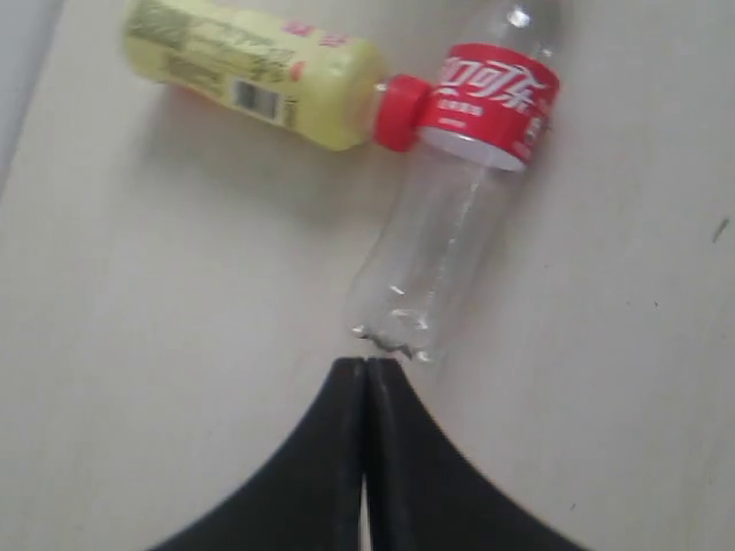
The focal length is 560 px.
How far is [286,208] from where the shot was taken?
37.1cm

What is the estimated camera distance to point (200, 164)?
39.6cm

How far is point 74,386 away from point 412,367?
9.90 inches

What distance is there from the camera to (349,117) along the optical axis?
306 mm

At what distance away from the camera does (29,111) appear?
1.480ft

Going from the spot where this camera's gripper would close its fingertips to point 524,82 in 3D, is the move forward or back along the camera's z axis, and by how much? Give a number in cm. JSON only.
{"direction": "forward", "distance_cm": 14.7}

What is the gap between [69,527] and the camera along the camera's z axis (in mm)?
402

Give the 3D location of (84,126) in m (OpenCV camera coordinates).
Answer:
(-0.212, -0.093, 0.431)

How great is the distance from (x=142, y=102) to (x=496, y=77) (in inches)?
10.68

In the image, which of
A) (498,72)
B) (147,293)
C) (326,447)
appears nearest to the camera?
(326,447)

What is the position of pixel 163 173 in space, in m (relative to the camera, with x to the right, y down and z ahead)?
(-0.144, -0.054, 0.404)

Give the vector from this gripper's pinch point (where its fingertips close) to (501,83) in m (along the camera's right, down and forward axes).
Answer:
(0.062, -0.110, 0.146)

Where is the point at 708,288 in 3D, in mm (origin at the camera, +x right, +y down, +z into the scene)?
(174, 20, 290)

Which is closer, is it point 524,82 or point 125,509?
point 524,82

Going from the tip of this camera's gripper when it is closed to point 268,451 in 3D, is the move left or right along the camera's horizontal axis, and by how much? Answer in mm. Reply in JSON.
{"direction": "left", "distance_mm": 63}

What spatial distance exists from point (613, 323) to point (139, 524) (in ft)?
1.081

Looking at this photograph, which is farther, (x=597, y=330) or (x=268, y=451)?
(x=268, y=451)

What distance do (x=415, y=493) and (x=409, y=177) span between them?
0.777ft

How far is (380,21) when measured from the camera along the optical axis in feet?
1.184

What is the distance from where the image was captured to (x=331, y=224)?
1.178 feet

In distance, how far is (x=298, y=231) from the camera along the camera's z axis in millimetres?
366

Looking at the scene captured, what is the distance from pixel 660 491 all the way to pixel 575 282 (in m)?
0.112

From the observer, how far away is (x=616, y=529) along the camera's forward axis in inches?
11.59

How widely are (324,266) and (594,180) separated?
0.166 metres

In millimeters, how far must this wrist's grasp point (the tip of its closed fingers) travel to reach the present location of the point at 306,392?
245

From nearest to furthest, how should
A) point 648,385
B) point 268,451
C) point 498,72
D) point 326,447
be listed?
1. point 326,447
2. point 498,72
3. point 648,385
4. point 268,451
